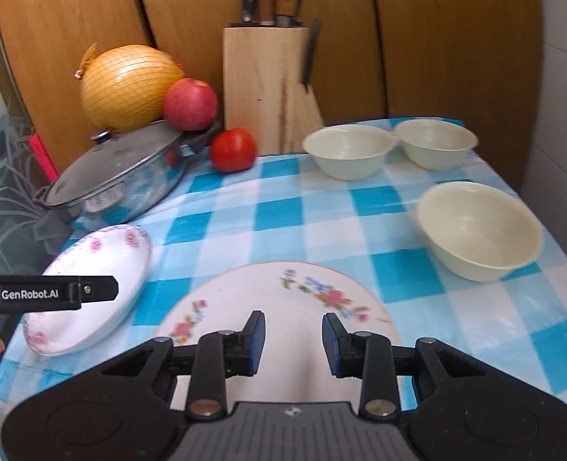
Q: Estimate how far the spot at pixel (220, 290) lies from the spot at pixel (326, 108) in the physical scene.
Options: 0.400m | 0.184m | 0.084m
A: 0.400m
Q: Check which of the spot at pixel (328, 246) and the spot at pixel (220, 290) is farther from the camera.
Options: the spot at pixel (220, 290) | the spot at pixel (328, 246)
A: the spot at pixel (328, 246)
Q: Estimate the camera's range to the spot at pixel (226, 228).
Options: 0.336m | 0.738m
A: 0.336m
Q: Camera distance of the spot at pixel (326, 108)?
Options: 1.658m | 0.503m | 0.913m
A: 0.503m
Q: Does the spot at pixel (200, 212) appear deeper in the image than the spot at pixel (190, 300)?
Options: Yes | No
A: Yes
Q: Would you say the spot at pixel (214, 77) lies more than 0.22m from where the camera is?
Options: No | Yes
A: Yes
